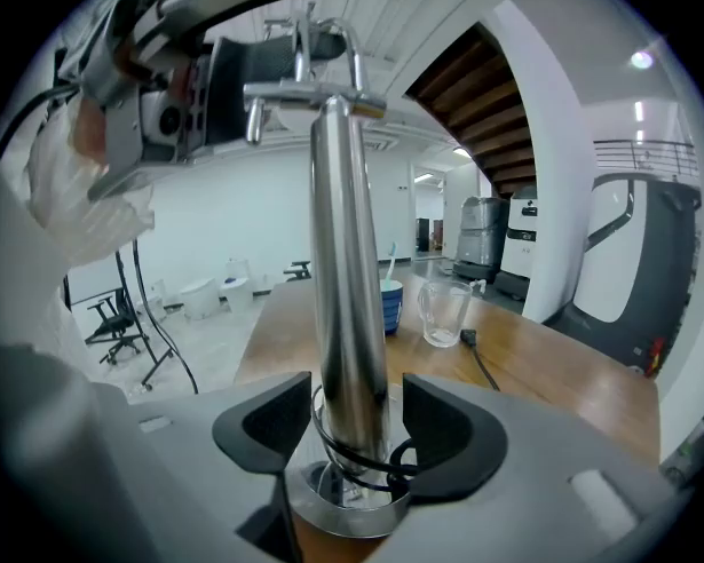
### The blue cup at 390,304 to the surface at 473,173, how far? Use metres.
about 3.56 m

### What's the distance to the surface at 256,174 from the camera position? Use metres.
about 2.28 m

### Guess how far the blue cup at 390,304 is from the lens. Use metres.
about 0.29 m

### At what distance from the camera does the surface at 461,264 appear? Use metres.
about 2.05 m

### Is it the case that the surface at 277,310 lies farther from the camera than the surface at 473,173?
no

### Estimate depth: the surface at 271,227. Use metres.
about 2.56 m

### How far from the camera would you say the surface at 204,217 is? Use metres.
about 2.21 m

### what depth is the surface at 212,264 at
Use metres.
about 2.40 m

